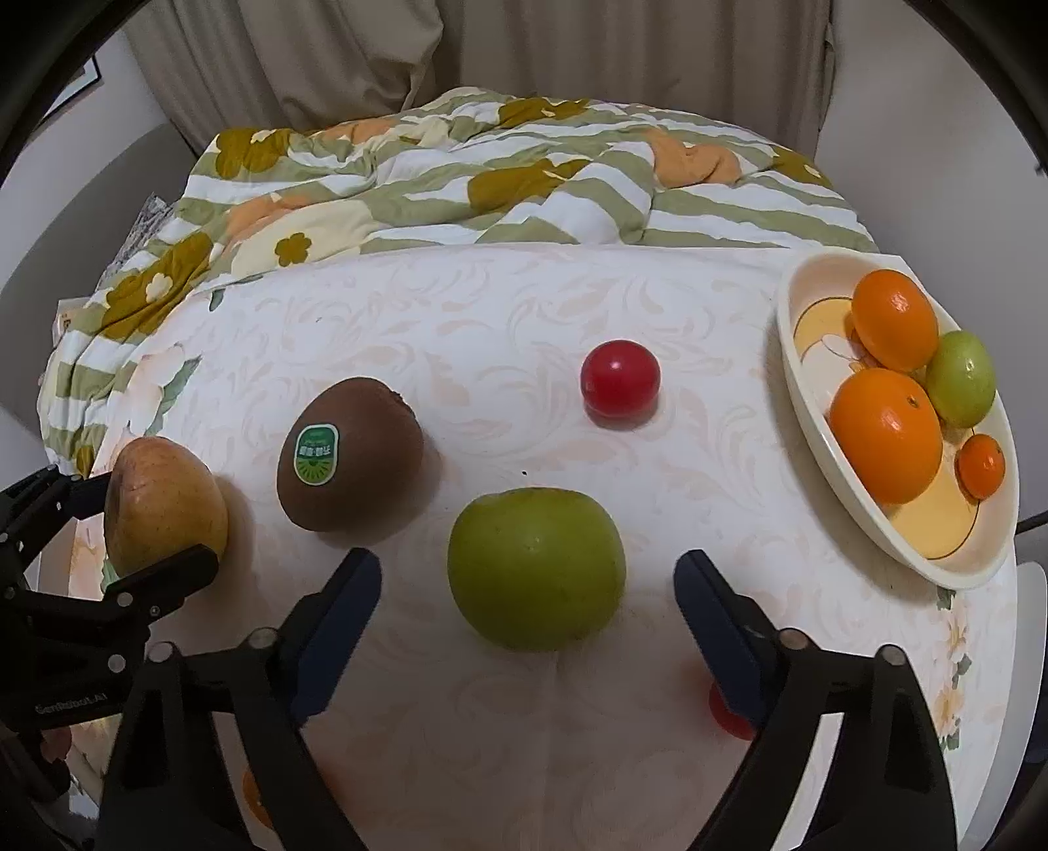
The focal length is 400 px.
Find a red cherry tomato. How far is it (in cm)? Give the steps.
Position in the image: (619, 377)
Endpoints: (580, 384), (660, 384)
Span in the image = 660 - 580 = 80 px
Actual span: about 3.1 cm
Depth = focal length * actual span / span in the image = 400 * 3.1 / 80 = 15.5 cm
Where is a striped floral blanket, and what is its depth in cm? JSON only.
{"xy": [459, 184], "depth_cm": 53.5}
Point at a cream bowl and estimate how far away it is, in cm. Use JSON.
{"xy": [806, 393], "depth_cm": 12.3}
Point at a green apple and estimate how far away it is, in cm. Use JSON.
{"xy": [534, 567], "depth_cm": 9.3}
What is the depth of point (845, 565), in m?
0.125
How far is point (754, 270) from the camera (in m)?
0.201
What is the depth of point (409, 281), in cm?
21.2
